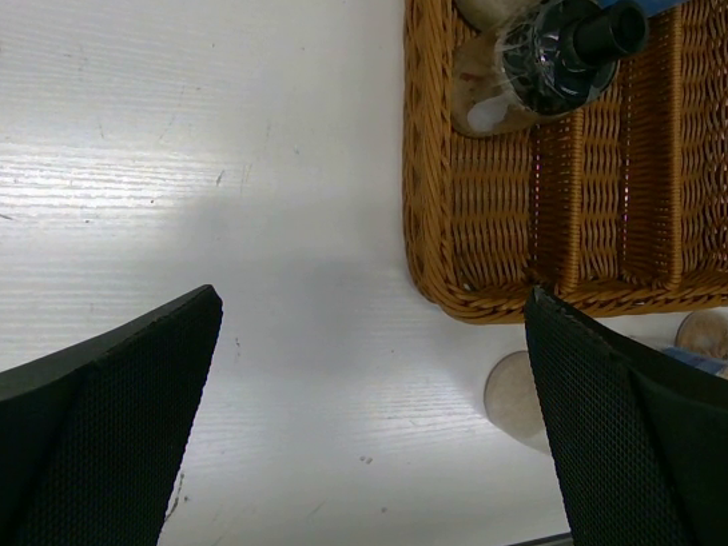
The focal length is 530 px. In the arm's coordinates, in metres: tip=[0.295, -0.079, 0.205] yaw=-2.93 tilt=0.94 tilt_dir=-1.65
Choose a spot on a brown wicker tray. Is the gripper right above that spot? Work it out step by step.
Brown wicker tray: at (635, 206)
Going straight down, the gripper lands at: (270, 260)
Gap right in the image ~ 0.269 m
Gap up in the image ~ 0.040 m
Image right, in the arm's axes = (cos(yaw), sin(yaw)) = (cos(-2.93), sin(-2.93)) = (-0.978, -0.210)
Image up, in the arm's axes = (-sin(yaw), cos(yaw)) = (0.210, -0.978)
Move = gap right * image right + gap up * image up = 0.269 * (-0.978, -0.210) + 0.040 * (0.210, -0.978) = (-0.255, -0.096) m
Target = tip + move = (0.295, -0.079) + (-0.255, -0.096) = (0.040, -0.175) m
Distance to move = sqrt((-0.255)**2 + (-0.096)**2) = 0.272 m
Lined up (within 0.02 m)? 0.272 >= 0.02, so no
